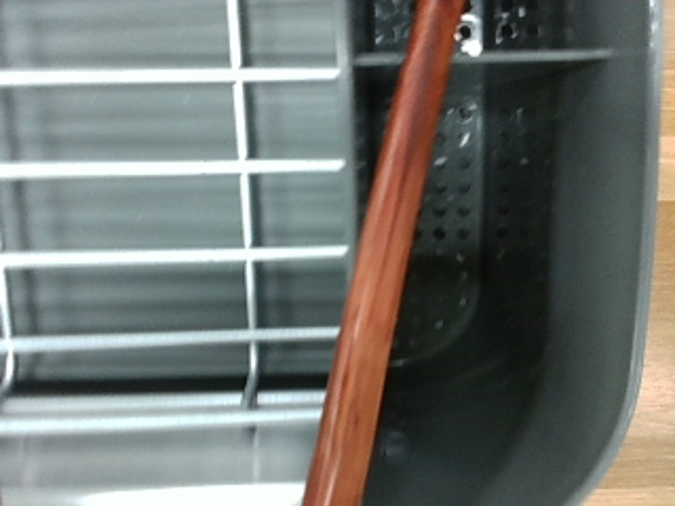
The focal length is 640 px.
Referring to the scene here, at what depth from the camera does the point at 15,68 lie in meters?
0.223

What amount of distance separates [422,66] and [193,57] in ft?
0.439

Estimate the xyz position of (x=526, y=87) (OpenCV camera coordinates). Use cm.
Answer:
(4.7, -4.3, 17.1)

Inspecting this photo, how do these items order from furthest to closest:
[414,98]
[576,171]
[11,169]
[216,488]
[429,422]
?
[11,169], [429,422], [216,488], [576,171], [414,98]

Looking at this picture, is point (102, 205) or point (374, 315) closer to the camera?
point (374, 315)

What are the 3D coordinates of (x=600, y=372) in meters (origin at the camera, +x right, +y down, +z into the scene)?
(0.051, 0.024, 0.132)

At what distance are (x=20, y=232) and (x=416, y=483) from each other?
16.7 centimetres

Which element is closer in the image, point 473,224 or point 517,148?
point 517,148

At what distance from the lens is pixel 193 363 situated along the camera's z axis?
242 millimetres

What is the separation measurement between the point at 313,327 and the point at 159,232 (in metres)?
0.067

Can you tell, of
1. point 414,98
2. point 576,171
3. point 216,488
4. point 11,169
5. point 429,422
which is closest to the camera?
point 414,98

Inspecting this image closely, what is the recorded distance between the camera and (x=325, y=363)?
245 mm

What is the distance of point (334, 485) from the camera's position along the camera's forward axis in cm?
11.3

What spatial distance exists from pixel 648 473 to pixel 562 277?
19.5 centimetres

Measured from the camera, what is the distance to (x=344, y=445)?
0.113m

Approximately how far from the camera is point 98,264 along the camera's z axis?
23.8cm

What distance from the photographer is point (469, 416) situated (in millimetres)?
180

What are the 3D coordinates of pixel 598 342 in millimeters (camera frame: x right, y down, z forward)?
(51, 19, 133)

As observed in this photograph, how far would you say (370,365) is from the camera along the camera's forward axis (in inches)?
4.43

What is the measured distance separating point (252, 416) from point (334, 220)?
0.076 m

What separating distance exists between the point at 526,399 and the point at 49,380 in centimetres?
17.5

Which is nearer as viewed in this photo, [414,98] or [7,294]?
[414,98]

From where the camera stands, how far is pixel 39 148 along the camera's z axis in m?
0.229
